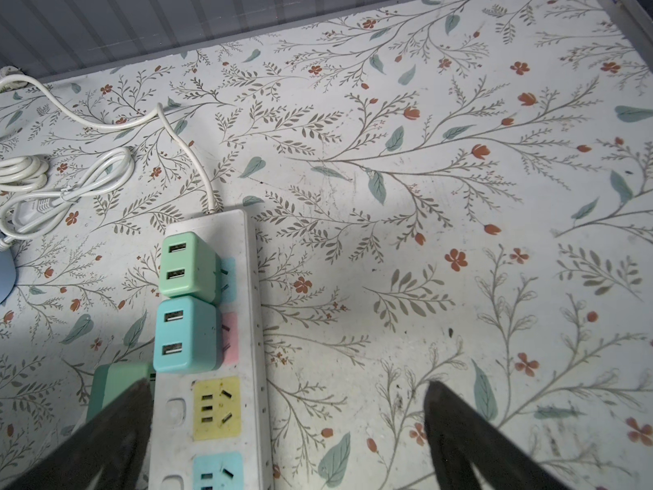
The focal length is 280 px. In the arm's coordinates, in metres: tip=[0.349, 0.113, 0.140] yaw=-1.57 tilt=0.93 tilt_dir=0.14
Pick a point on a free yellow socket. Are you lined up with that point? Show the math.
Free yellow socket: at (216, 407)
Going straight down, the gripper lands at: (316, 386)
Error right in the picture ≈ -0.067 m
Error up in the picture ≈ -0.011 m
Picture right, in the arm's axes = (cos(yaw), sin(yaw)) = (cos(-1.57), sin(-1.57)) = (0.001, -1.000)
Picture up, in the arm's axes = (-sin(yaw), cos(yaw)) = (1.000, 0.001)
Move = error right × picture right + error up × picture up = -0.067 × (0.001, -1.000) + (-0.011) × (1.000, 0.001) = (-0.011, 0.067) m
New position = tip + move = (0.349, 0.113) + (-0.011, 0.067) = (0.338, 0.180) m
Distance to move = √((-0.011)² + 0.067²) = 0.068 m
Lined up (within 0.02 m)? 0.068 ≥ 0.02, so no
